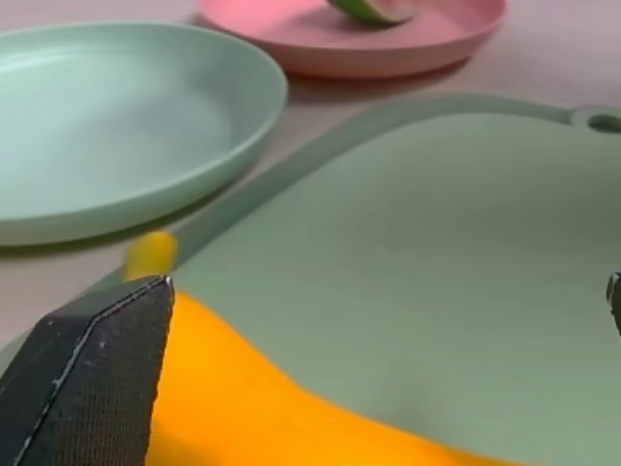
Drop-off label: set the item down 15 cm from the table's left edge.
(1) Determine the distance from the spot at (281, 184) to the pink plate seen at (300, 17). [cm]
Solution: 18.9 cm
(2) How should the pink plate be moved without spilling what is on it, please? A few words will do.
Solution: Hold the rim and keep it level.
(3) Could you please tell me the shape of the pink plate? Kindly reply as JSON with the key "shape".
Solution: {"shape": "round"}
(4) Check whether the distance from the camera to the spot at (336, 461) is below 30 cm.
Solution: yes
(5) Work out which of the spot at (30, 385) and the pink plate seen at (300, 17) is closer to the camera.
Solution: the spot at (30, 385)
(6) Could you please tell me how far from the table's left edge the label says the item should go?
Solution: The label says the item should go 15 cm from the table's left edge.
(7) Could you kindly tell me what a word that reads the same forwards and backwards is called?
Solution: A word that reads the same forwards and backwards is called a palindrome.
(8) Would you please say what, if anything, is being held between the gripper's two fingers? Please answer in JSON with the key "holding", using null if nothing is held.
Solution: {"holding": null}
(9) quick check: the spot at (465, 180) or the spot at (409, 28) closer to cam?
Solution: the spot at (465, 180)
